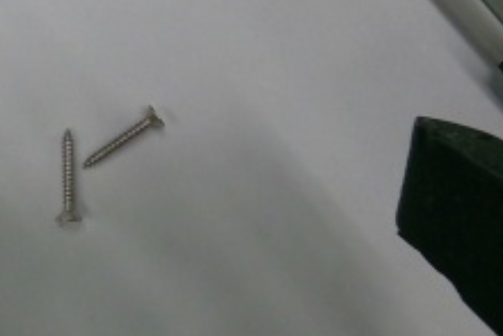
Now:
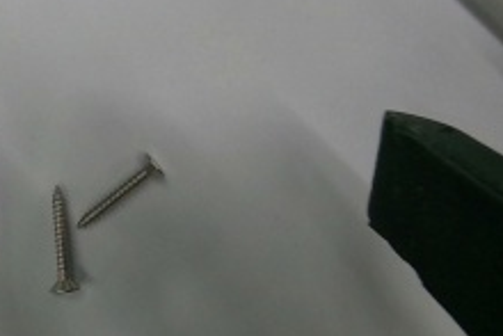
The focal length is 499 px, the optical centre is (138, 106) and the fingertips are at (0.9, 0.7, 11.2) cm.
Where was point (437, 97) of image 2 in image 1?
[406, 85]
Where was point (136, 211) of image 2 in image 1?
[135, 157]
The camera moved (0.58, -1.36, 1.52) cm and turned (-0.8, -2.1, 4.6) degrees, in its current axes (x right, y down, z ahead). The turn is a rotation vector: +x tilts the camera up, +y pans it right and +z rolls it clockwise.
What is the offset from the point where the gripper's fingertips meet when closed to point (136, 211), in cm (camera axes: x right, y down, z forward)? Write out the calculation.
In image 1: (135, 157)
Lens distortion: small
With the camera's turn undone = (135, 157) rotated by (0.8, 2.1, -4.6) degrees = (157, 149)
Shift in y = 149 - 211 = -62 px
Pixels from centre = 149 - 106 = 43 px
Depth = (focal length * move down - pixels from centre * move ahead) / shift = (499 * (-1.36) - 43 * 1.52) / (-62) = (-678.64 - 65.36) / (-62) = -744 / (-62) = 12.0 cm
Right of the camera = (x - centre x) * depth / focal length = (136 - 138) * 12.0 / 499 = 0.0 cm
Down from the camera = (y - centre y) * depth / focal length = (211 - 106) * 12.0 / 499 = 2.5 cm
Offset = (right, down, depth) - fingertips = (0.0, 2.5, 12.0) - (0.9, 0.7, 11.2) = (-0.9, 1.8, 0.8) cm
Would closing now pinch that exact spot? no
